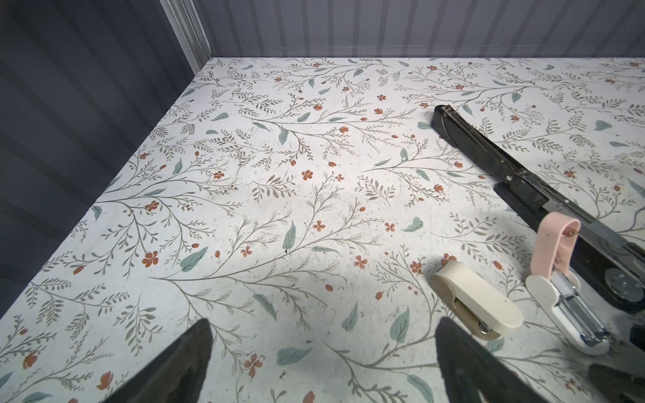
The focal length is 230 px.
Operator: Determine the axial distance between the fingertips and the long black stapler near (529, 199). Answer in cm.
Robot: about 16.6 cm
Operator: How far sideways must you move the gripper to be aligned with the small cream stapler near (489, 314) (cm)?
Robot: 13.2 cm to the right
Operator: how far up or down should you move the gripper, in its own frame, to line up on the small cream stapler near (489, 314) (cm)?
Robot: 6.6 cm down
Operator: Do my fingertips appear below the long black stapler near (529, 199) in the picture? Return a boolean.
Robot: true
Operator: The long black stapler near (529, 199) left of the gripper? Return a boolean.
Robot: false
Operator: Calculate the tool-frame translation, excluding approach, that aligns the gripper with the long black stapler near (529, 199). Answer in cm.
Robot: 23.7 cm to the right, then 2.5 cm down
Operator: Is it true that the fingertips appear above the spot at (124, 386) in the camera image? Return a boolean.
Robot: true
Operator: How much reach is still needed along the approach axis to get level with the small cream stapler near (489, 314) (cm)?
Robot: about 5.9 cm
